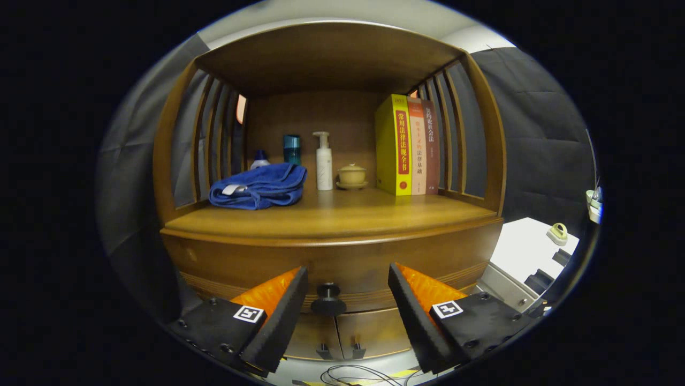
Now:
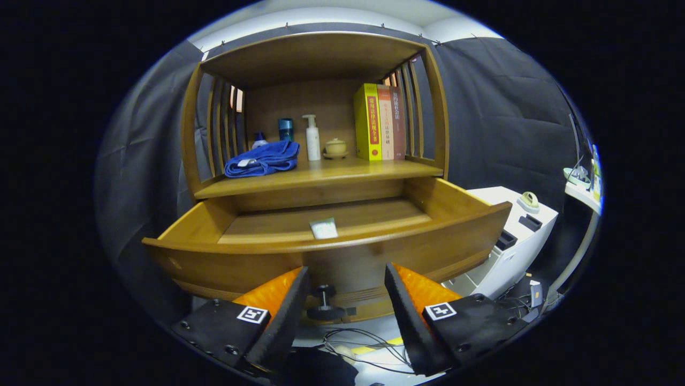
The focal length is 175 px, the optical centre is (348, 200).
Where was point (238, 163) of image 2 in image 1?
[224, 189]
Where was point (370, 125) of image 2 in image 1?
[398, 148]
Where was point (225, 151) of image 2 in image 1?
[214, 169]
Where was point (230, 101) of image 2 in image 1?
[227, 108]
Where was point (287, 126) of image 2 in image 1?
[293, 145]
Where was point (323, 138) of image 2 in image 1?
[337, 162]
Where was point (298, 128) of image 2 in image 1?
[307, 148]
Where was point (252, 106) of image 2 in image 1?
[255, 117]
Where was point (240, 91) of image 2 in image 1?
[242, 98]
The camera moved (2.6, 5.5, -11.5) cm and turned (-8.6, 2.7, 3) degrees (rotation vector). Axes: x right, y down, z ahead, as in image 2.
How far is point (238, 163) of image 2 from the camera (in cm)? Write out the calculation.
Same point in image 1: (224, 189)
Lens distortion: too large to triangulate
Estimated depth ≈ 36.4 cm
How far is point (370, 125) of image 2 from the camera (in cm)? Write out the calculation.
Same point in image 1: (398, 148)
Lens distortion: too large to triangulate
Estimated depth ≈ 46.3 cm
